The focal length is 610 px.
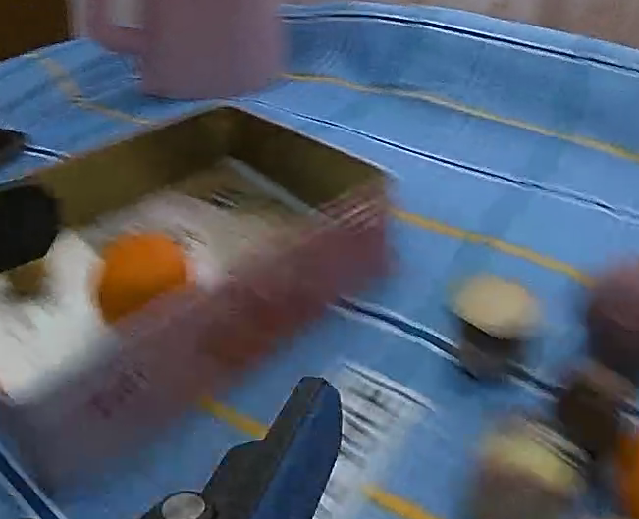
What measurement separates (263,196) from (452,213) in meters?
0.11

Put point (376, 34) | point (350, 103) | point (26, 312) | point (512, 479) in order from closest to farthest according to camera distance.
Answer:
point (512, 479) < point (26, 312) < point (350, 103) < point (376, 34)

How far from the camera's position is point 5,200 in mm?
125

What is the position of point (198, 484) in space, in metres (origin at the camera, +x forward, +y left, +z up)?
(0.200, 0.046, -0.077)

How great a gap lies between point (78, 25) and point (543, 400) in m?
1.14

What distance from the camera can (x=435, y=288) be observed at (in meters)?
0.28

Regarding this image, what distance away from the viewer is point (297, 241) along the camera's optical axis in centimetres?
24.0

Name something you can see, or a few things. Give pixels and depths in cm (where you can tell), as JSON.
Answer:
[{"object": "small brownish fruit", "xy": [26, 277]}, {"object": "rectangular gold-walled tin tray", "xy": [309, 169], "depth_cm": 32.7}, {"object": "purple round fruit", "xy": [638, 306], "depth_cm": 20.3}]

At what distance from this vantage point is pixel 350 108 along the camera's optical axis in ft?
1.54

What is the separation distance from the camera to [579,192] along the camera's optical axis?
0.35 m

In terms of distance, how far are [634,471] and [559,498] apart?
0.03 metres

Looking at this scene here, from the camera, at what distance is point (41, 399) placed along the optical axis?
0.17 meters

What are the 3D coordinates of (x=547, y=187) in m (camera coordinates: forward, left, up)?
(0.359, -0.143, 0.045)

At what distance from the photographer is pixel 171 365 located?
0.696 ft

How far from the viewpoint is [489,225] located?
324 mm

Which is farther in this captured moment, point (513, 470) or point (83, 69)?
point (83, 69)

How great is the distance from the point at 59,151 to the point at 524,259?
1.102 ft

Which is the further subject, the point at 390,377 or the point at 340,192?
the point at 340,192
